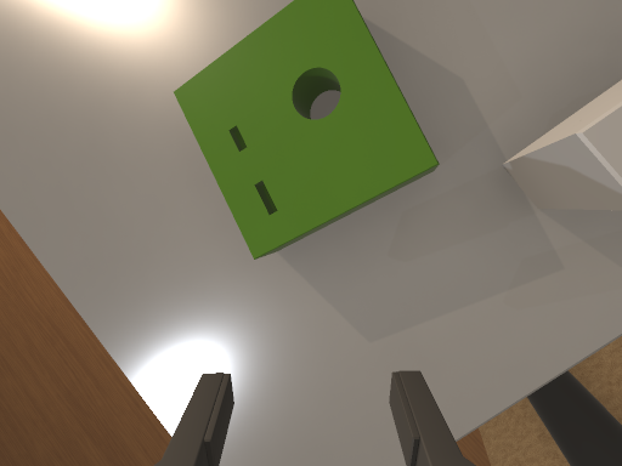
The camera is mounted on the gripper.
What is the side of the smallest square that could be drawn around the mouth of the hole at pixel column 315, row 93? 2.1 cm
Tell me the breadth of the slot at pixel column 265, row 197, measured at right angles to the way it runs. 0.4 cm
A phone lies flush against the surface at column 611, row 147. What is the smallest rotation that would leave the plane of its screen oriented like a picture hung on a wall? 90 degrees
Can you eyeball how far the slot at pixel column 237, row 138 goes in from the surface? 0.5 cm
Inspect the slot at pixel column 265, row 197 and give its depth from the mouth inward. 0.8 cm
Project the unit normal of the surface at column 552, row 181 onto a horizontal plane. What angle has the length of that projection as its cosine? 0 degrees
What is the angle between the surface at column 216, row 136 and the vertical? 90 degrees
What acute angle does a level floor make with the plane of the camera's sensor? 17 degrees
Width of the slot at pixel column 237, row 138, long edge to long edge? 0.4 cm
